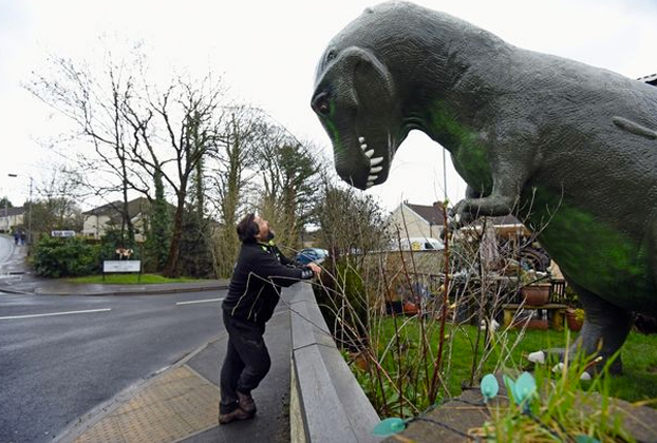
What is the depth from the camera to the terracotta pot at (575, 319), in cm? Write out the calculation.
Edge pixels: (574, 308), (574, 331)
True size parallel to the image plane ≈ 32.8 cm
Apparent size = 331 − 308 = 23 px
Focal length ≈ 400 px
Depth = focal length × true size ÷ apparent size = 400 × 32.8 ÷ 23 = 570.4 cm
